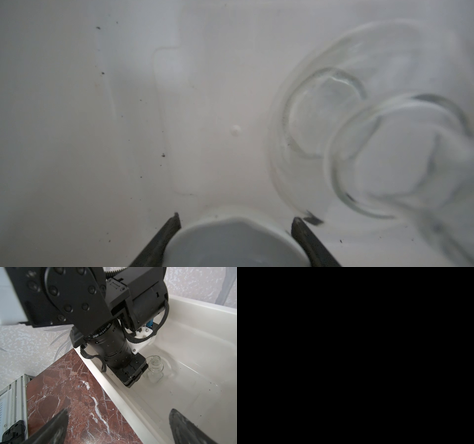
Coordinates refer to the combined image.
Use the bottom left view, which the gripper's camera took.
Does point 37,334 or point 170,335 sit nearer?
point 170,335

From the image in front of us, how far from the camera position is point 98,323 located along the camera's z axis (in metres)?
0.097

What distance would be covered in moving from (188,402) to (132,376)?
0.587 feet

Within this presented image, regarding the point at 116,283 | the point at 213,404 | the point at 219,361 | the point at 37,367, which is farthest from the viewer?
the point at 37,367

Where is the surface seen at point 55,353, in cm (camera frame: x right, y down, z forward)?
(-33.2, -1.1, 52.7)

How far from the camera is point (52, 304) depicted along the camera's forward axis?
7.3 centimetres

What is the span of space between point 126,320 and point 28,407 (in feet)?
1.624

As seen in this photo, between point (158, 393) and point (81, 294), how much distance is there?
0.961ft

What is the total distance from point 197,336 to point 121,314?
0.200 meters

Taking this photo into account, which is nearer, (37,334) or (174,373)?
(174,373)

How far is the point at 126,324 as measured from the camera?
141mm

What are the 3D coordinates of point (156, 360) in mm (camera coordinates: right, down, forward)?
(98, 12, 260)

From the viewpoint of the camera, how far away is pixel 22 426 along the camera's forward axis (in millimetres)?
335

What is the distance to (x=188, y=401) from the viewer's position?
0.847ft

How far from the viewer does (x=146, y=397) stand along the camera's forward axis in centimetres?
29.0

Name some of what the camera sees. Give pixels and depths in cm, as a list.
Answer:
- marble table (65, 381): 40.0 cm

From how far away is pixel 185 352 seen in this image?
28.0cm

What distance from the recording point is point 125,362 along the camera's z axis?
193 mm
